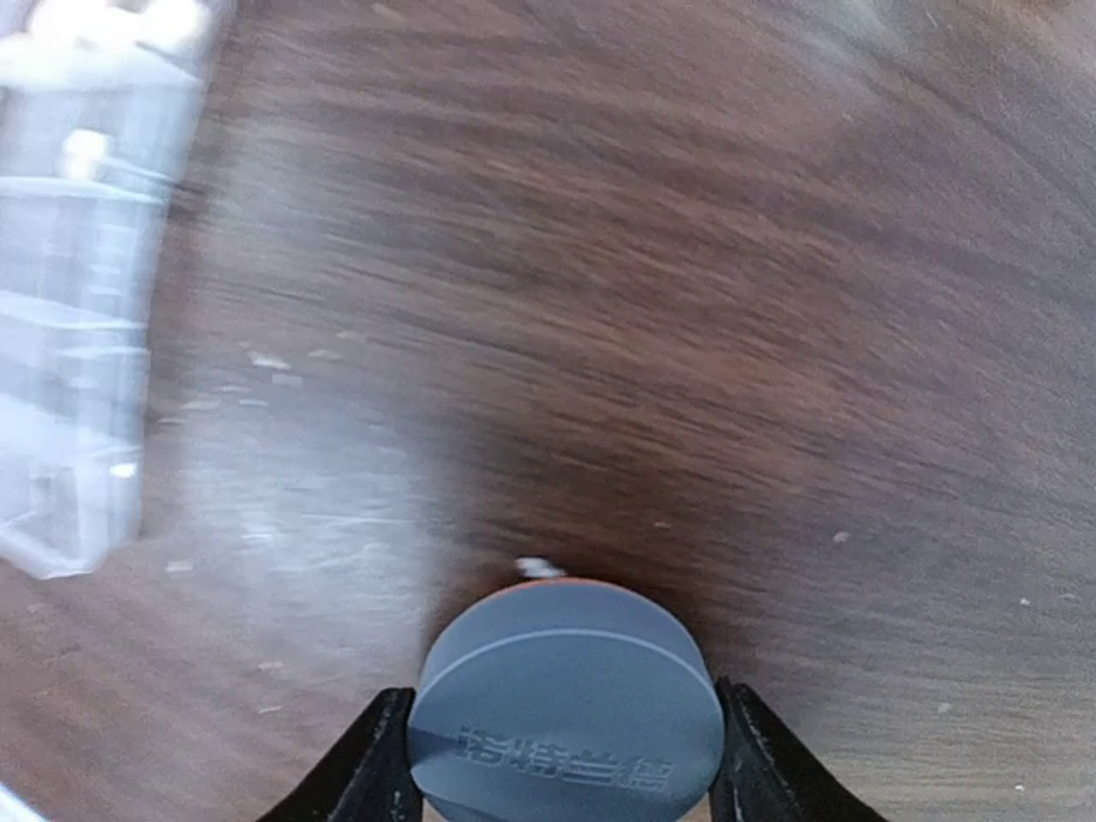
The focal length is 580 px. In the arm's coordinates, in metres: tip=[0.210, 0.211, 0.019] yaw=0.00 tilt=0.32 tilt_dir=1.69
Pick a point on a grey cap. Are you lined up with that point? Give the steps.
Grey cap: at (569, 706)
Going straight down, the gripper lands at: (565, 717)
Offset right in the picture ~ 0.002 m
Offset up in the picture ~ 0.013 m
Picture right, in the arm's axes = (cos(yaw), sin(yaw)) = (cos(0.00), sin(0.00)) = (1.000, 0.000)
Picture up, in the arm's axes = (-sin(yaw), cos(yaw)) = (0.000, 1.000)
Move = offset right * picture right + offset up * picture up = 0.002 * (1.000, 0.000) + 0.013 * (0.000, 1.000) = (0.002, 0.013) m
New position = tip + move = (0.210, 0.211) + (0.002, 0.013) = (0.212, 0.224) m
Length of the move = sqrt(0.002**2 + 0.013**2) = 0.013 m
Lined up (within 0.02 m)? 0.013 < 0.02, so yes
